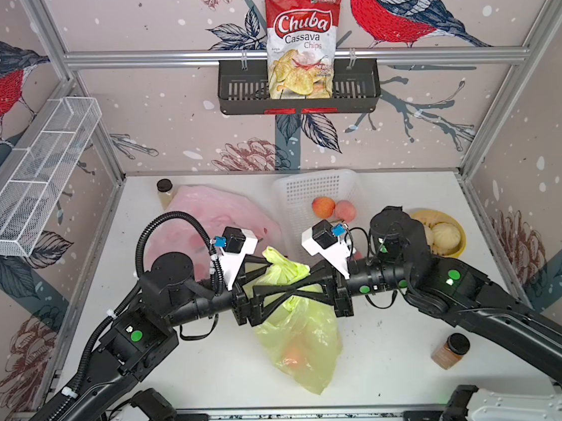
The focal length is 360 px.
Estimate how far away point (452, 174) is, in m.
1.228
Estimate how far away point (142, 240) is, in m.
0.471
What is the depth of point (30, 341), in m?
0.833
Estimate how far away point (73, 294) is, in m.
1.007
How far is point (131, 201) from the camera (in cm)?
117.3
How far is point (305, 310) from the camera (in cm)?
60.2
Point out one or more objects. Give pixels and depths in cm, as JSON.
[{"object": "orange peach", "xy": [323, 207], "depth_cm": 106.4}, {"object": "pale spice jar black lid", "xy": [164, 185], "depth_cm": 106.8}, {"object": "white perforated plastic basket", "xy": [295, 192], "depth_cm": 110.4}]
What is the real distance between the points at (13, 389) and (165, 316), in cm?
55.0
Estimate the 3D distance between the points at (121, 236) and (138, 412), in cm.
55.9
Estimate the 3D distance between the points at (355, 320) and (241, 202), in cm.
46.4
